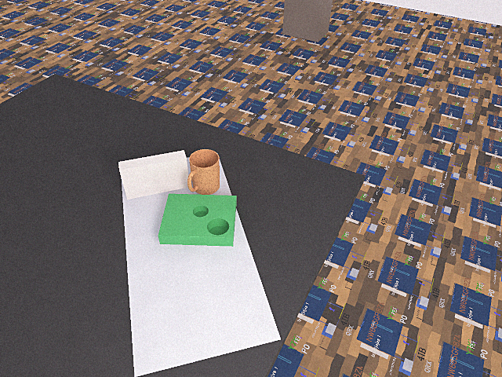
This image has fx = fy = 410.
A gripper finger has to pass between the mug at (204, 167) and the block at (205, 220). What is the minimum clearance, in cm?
1.1

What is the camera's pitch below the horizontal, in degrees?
43

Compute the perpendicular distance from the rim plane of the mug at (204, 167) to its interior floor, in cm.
8.9

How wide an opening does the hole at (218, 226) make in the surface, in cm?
5.1

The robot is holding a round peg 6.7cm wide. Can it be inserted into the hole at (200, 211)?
No.

